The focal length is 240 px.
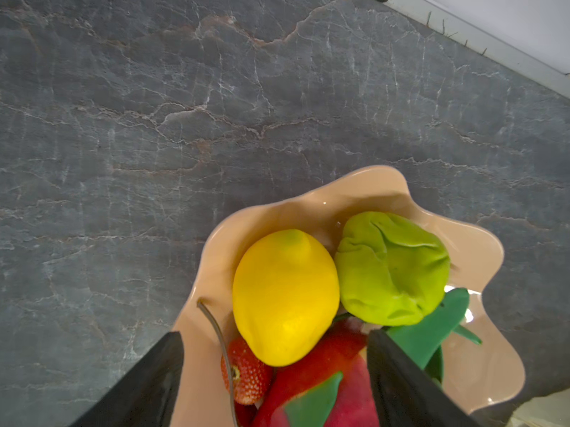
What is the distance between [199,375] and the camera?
15.5 centimetres

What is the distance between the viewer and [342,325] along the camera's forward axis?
16.7 cm

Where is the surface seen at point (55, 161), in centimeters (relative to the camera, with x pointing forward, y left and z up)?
(16.3, 16.6, 3.5)

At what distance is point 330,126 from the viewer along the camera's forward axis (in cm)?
20.8

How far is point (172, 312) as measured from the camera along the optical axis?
0.625 ft

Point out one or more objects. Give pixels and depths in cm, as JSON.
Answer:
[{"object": "lemon", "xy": [285, 295], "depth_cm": 12.7}]

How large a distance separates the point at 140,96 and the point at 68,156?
0.217ft

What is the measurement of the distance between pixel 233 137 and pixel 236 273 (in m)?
0.10

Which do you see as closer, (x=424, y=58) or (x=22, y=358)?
(x=22, y=358)

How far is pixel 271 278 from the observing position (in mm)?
129

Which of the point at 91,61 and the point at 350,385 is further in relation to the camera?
the point at 91,61

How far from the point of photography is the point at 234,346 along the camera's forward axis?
159 millimetres

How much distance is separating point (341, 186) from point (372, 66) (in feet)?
0.41

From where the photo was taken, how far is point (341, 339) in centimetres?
15.9

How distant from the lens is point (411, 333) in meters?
0.15

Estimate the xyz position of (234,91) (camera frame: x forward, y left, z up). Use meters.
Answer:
(0.187, 0.040, 0.091)

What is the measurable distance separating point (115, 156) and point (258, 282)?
0.464 ft

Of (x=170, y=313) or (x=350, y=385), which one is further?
(x=170, y=313)
